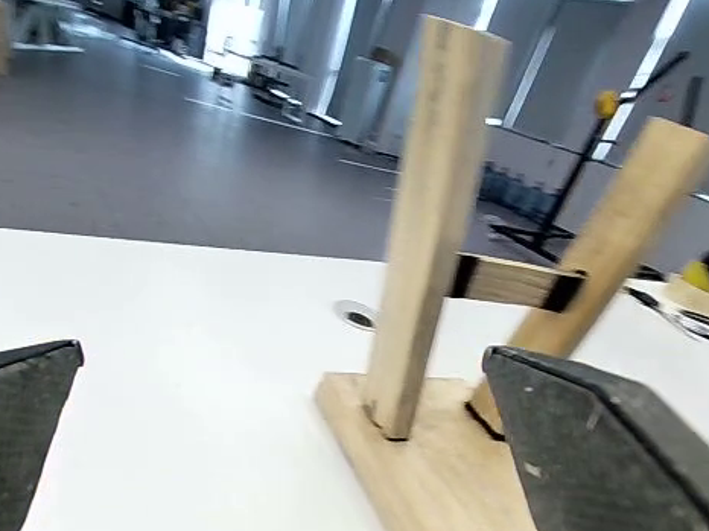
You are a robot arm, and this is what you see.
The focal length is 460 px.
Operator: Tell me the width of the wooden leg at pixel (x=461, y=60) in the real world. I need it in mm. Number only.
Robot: 37
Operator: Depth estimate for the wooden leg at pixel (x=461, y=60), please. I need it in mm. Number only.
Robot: 189
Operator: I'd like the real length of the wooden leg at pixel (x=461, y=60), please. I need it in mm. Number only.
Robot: 213
